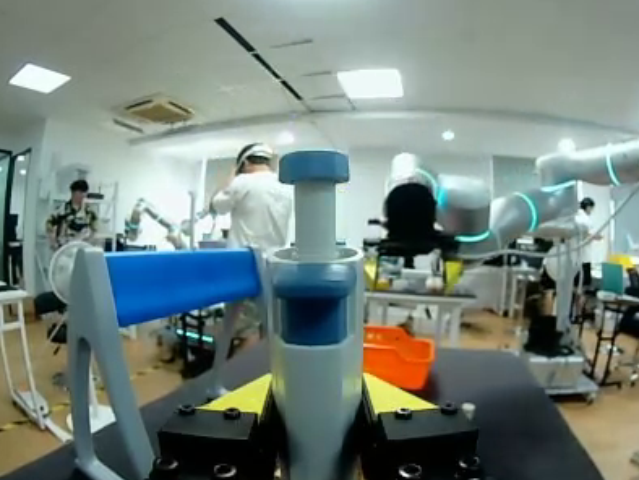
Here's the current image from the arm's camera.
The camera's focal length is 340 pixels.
point column 273, row 128 depth (from camera) (metres) = 4.56
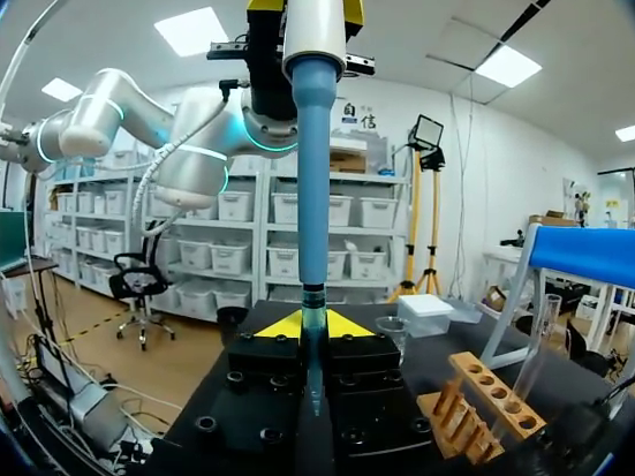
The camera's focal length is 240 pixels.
point column 151, row 88 depth (from camera) (metres) = 2.19
